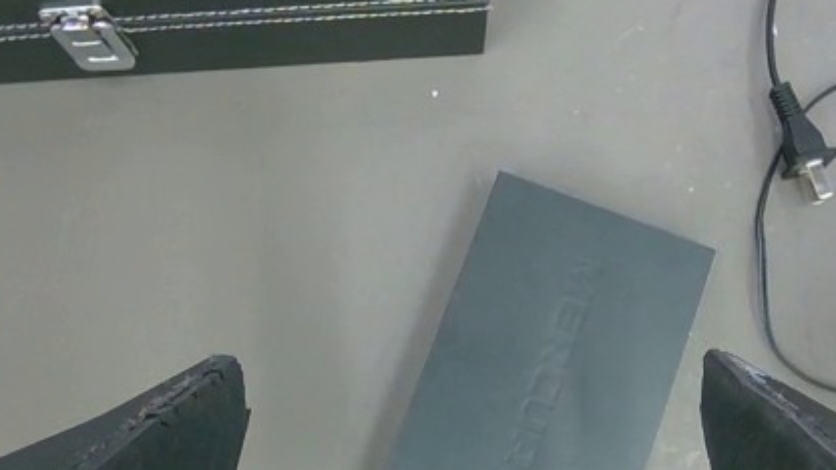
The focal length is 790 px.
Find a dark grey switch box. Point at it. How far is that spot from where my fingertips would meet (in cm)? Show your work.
Where the fingertips would meet: pixel (469, 373), depth ≈ 14.9 cm
Dark grey switch box: pixel (537, 410), depth ≈ 32.1 cm
Forward = object depth - fingertip depth = 32.1 - 14.9 = 17.2 cm
Right of the fingertips ≈ 2.9 cm
Down from the fingertips ≈ 3.7 cm
Total distance = sqrt(forward^2 + right^2 + down^2) = sqrt(17.2^2 + 2.9^2 + 3.7^2) = 17.8 cm
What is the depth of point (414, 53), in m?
0.37
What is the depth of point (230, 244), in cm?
35.7
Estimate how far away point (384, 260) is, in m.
0.36
